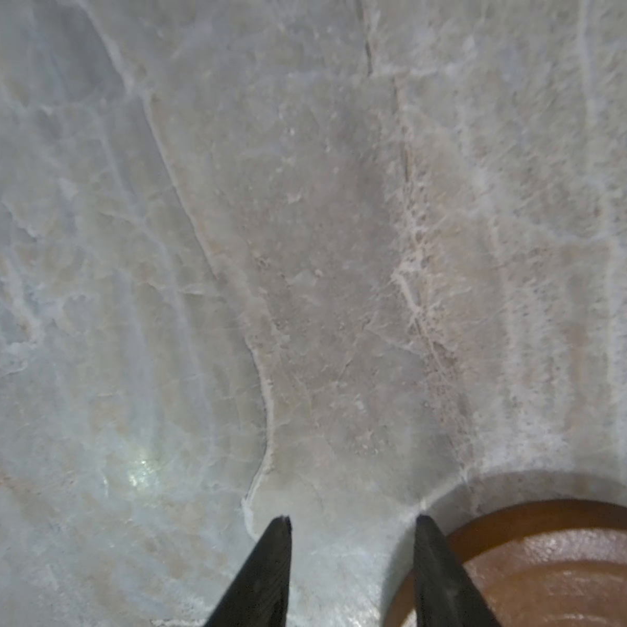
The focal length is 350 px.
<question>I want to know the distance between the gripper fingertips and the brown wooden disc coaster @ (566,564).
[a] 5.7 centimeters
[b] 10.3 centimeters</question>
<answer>a</answer>
